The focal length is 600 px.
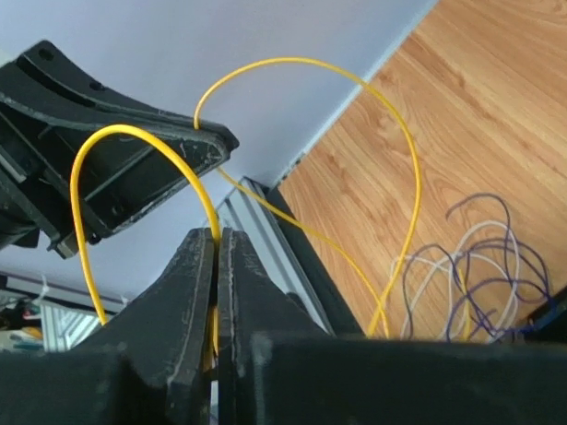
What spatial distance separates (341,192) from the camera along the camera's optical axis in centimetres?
74.3

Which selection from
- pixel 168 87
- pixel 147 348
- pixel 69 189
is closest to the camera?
pixel 147 348

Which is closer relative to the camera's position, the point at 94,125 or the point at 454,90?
the point at 94,125

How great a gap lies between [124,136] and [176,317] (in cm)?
20.7

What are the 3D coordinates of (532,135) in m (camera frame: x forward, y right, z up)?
(0.592, 0.235, 0.075)

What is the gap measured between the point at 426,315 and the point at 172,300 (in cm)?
55.4

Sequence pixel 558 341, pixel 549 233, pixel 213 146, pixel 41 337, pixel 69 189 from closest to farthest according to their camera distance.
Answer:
pixel 213 146 → pixel 69 189 → pixel 558 341 → pixel 549 233 → pixel 41 337

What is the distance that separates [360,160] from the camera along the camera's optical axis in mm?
735

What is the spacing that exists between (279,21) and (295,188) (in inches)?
8.61

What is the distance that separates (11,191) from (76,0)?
1.324 feet

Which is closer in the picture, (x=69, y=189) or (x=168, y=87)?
(x=69, y=189)

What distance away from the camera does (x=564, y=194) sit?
1.826 ft

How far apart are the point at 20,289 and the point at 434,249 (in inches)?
22.43

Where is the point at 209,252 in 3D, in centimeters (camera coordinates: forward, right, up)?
(11.8, -1.5, -0.8)

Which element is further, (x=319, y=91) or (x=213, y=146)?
(x=319, y=91)

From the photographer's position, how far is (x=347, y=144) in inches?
29.84

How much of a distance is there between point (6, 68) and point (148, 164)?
3.35 inches

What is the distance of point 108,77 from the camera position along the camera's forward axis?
2.239 ft

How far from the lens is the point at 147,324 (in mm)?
83

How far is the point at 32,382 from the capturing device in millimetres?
32

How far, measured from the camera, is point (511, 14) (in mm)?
645

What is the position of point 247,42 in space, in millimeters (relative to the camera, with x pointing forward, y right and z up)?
(723, -46, 210)

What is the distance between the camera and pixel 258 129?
81.6 centimetres
